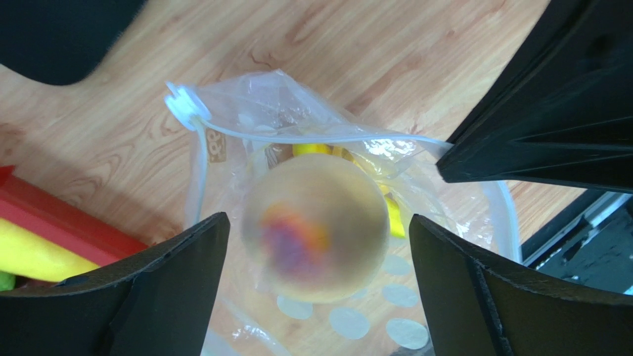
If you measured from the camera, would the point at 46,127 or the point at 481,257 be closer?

The point at 481,257.

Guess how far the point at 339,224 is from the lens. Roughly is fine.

14 cm.

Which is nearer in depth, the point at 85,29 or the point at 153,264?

The point at 153,264.

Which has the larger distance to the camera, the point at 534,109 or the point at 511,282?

The point at 534,109.

